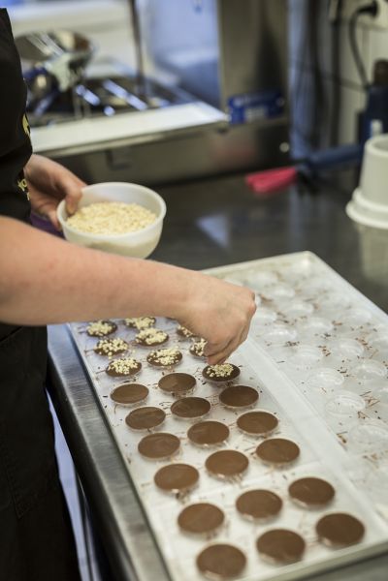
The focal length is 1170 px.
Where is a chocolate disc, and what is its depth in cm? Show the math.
Location: (280, 546)
Opposite edges: (256, 544), (305, 548)
Apparent size = √((305 − 256)² + (548 − 544)²) = 49 px
Real size ≈ 4.3 cm
Depth = focal length × real size / apparent size = 1170 × 4.3 / 49 = 102.7 cm
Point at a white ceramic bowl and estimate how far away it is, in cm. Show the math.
Location: (118, 241)
Opposite edges: (58, 217), (162, 221)
Apparent size = √((162 − 58)² + (221 − 217)²) = 104 px
Real size ≈ 12.1 cm
Depth = focal length × real size / apparent size = 1170 × 12.1 / 104 = 136.1 cm
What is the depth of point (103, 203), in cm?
143.3
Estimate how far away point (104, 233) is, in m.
1.344
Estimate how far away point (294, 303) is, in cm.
139.5
